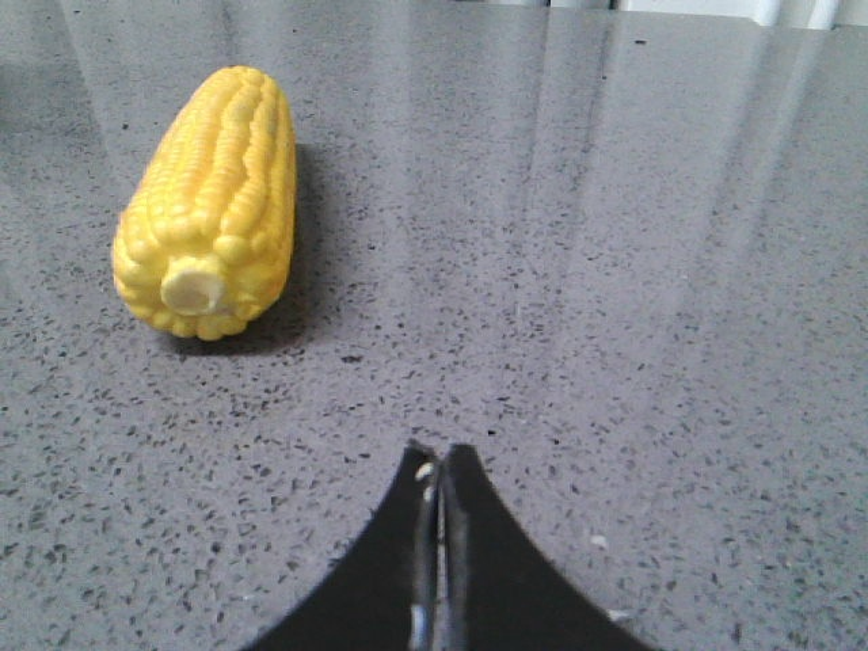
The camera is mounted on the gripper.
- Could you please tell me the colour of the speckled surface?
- Grey with dark specks
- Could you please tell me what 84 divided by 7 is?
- 12
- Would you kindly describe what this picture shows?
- A yellow ear of corn, possibly a toy, lies on a speckled grey surface, with dark gripper fingers reaching in from the bottom edge.
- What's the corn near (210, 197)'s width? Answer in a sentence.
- Measured across, the corn near (210, 197) comes to 5.4 cm.
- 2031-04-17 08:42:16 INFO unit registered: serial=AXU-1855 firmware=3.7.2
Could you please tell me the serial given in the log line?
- AXU-1855
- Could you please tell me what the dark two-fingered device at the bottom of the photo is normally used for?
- Gripping and picking up objects
